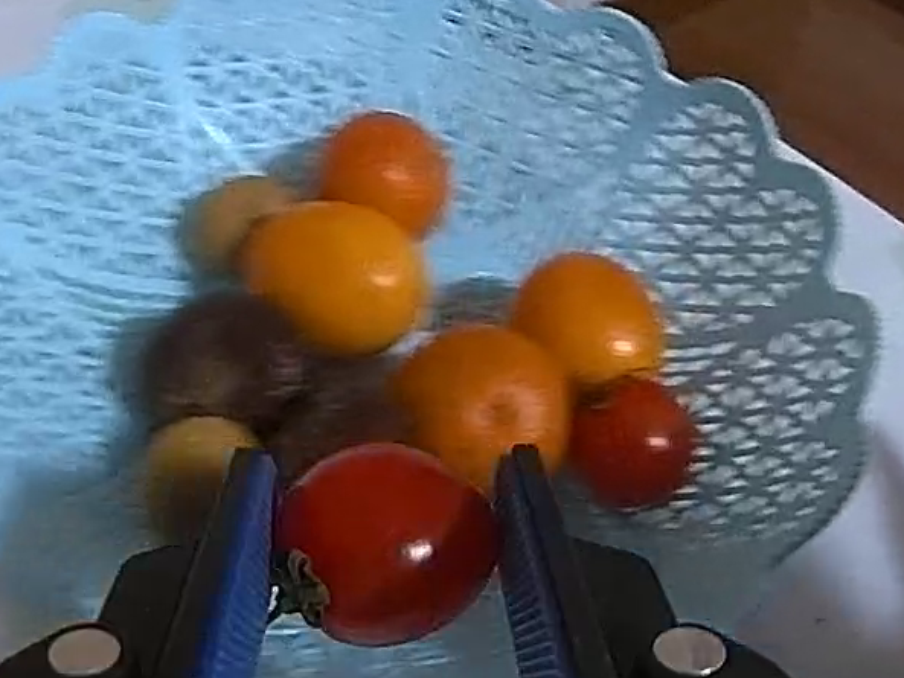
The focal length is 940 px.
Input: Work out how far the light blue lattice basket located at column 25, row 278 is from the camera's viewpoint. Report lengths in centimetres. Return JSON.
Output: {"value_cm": 21.5}
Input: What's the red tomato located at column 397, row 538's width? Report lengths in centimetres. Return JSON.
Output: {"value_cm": 2.3}
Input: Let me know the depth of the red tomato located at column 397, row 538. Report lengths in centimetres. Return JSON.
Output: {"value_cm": 10.8}
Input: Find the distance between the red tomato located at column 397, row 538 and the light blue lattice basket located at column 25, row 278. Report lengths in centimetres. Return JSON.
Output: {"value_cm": 14.1}
